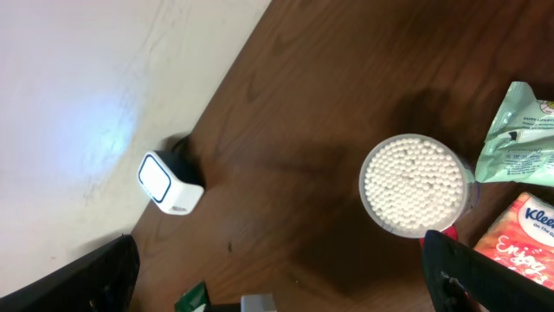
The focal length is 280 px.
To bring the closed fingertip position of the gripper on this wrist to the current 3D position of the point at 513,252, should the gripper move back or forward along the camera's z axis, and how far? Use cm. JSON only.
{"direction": "forward", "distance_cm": 11.7}

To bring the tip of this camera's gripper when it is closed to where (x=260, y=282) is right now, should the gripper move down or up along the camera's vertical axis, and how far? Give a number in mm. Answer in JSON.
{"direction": "down", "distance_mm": 163}

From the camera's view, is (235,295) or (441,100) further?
(235,295)

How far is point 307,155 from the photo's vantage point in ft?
1.279

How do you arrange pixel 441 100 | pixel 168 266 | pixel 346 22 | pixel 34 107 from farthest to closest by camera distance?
pixel 168 266 → pixel 34 107 → pixel 346 22 → pixel 441 100

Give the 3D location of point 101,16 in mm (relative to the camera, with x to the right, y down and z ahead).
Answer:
(-239, -192, 385)

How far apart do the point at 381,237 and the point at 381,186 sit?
10.3 cm

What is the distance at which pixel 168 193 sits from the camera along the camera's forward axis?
0.538 meters

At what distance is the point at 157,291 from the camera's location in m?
0.668

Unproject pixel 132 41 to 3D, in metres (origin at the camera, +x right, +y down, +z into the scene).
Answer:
(-0.217, -0.174, 0.428)

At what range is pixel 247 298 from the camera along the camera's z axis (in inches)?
7.70

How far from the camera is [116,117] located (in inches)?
20.28

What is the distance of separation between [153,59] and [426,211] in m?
0.451

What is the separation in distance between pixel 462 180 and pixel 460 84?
122mm

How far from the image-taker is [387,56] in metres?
0.322

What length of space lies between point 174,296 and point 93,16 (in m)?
0.552

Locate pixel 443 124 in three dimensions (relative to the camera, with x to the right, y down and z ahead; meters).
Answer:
(0.167, -0.030, 0.276)

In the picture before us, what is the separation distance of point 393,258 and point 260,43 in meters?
0.385

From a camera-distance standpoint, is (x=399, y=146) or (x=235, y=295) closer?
(x=399, y=146)

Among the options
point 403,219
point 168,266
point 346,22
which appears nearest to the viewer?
point 403,219

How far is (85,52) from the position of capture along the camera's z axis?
0.411m

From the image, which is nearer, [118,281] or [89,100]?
[118,281]

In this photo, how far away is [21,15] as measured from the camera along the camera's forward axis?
349 mm

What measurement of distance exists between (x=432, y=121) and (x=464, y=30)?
0.298ft

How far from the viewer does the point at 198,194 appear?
21.94 inches

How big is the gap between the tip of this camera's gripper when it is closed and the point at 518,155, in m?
0.220

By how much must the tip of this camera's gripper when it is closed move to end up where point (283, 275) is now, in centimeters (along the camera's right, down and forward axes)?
(1.3, 13.7, 30.7)
